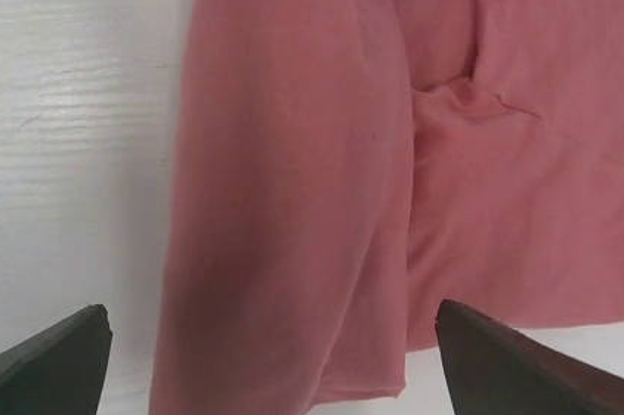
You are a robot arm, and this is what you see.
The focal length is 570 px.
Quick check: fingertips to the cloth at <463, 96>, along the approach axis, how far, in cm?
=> 10 cm
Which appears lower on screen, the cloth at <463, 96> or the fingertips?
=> the fingertips
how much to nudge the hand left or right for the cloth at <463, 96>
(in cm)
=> right 7 cm
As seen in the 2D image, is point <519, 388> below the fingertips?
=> yes
